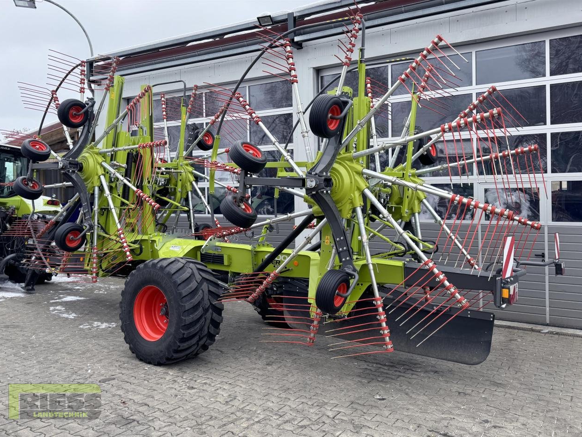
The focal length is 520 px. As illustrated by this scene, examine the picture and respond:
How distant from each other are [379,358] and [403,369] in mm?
372

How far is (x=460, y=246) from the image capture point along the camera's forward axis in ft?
14.2

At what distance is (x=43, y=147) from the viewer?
270 inches

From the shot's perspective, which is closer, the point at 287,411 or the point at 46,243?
the point at 287,411

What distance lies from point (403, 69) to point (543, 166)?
9.12 ft

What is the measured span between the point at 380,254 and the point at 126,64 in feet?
31.3

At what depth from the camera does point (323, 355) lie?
5506 mm

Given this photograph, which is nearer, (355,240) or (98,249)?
(355,240)

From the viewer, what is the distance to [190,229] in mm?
8039

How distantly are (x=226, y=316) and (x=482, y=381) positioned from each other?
3.74 m

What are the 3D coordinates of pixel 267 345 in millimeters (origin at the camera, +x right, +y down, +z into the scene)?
(-265, 1423, 5823)

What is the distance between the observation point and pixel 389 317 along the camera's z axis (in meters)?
4.79

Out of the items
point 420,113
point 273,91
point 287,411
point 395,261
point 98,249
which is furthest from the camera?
point 273,91

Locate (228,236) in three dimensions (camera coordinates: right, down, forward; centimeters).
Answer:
(-71, 21, 591)

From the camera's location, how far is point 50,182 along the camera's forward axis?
16.9 metres

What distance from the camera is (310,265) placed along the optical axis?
16.9 feet

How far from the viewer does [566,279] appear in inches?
283

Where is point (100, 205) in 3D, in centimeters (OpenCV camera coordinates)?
(-258, -17, 705)

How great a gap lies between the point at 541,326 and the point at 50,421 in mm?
6261

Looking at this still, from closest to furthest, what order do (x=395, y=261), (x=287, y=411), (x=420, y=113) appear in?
(x=287, y=411)
(x=395, y=261)
(x=420, y=113)

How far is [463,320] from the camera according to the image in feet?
14.6

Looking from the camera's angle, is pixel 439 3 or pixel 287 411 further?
pixel 439 3

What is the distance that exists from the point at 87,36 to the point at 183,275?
10.9 meters
